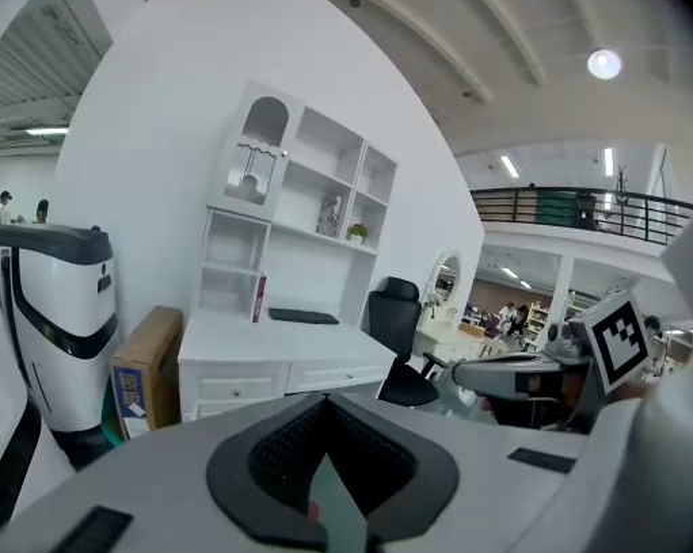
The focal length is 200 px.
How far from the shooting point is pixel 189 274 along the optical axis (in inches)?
39.45

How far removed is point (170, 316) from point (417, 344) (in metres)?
1.936

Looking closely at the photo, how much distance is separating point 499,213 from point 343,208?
503.2 centimetres

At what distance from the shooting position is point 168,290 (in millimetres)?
949

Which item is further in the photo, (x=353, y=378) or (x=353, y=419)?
(x=353, y=378)

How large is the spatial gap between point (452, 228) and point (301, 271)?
70.34 inches

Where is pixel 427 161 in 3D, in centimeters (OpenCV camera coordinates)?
(80.5, -112.1, 182.4)

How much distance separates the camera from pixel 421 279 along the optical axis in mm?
2033

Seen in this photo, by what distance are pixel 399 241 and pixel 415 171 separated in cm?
68.5

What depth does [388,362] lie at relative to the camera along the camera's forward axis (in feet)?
3.501

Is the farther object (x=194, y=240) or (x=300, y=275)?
(x=300, y=275)

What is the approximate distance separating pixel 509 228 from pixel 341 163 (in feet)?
14.651

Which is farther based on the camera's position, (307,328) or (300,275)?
(300,275)

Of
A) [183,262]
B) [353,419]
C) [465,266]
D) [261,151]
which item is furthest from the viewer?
[465,266]

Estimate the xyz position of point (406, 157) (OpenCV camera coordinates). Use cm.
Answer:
(53.9, -105.1, 166.8)

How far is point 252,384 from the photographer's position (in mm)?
647

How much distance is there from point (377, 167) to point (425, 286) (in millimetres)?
1269

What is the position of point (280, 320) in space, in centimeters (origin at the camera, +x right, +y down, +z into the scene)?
(-38.0, 25.3, 111.0)

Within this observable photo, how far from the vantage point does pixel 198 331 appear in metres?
0.691

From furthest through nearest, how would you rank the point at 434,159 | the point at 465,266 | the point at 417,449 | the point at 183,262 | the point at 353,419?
the point at 465,266 → the point at 434,159 → the point at 183,262 → the point at 353,419 → the point at 417,449

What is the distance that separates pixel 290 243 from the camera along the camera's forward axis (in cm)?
129.4

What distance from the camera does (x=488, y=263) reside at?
5784mm

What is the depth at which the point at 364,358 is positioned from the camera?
94.8 centimetres
